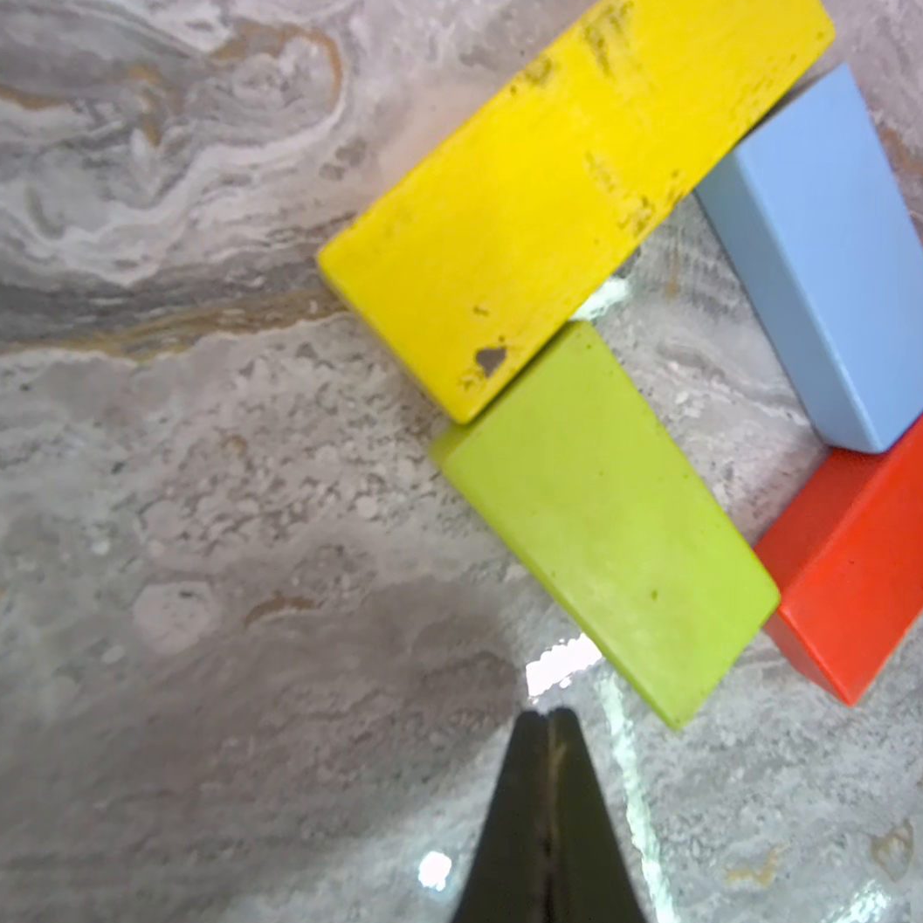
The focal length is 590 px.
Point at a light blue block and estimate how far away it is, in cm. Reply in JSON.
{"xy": [801, 199], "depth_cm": 10.0}
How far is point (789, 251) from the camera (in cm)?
10.0
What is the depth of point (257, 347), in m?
0.09
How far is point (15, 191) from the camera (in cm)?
7.4
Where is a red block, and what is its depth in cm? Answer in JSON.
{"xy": [864, 545], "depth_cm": 11.1}
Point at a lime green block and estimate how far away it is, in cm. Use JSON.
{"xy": [568, 464], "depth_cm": 8.8}
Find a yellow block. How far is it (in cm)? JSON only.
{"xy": [486, 246], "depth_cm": 8.2}
